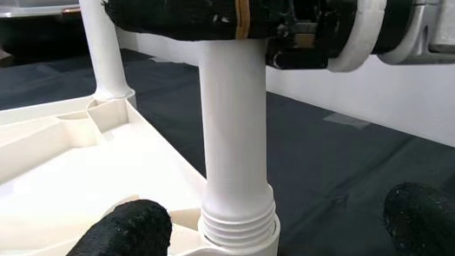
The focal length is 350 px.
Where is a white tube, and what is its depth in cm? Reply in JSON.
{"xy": [112, 86], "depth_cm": 47.8}
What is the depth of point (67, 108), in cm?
43.6
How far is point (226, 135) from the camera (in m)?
0.20
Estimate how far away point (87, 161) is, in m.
0.38
